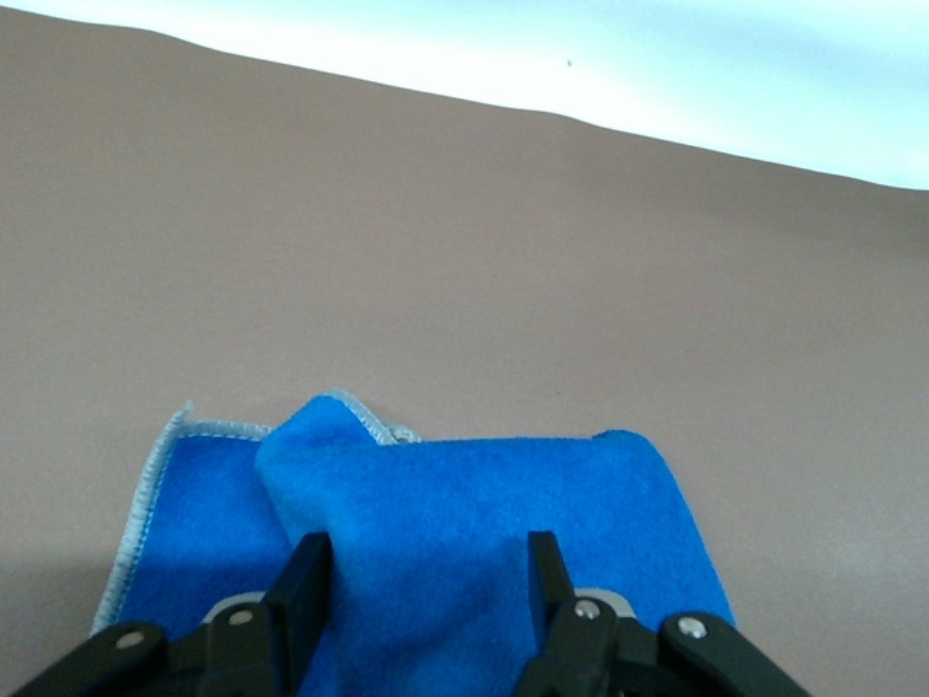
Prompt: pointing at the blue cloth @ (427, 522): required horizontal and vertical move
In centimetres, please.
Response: Left by 0.1 cm, then up by 1.2 cm.

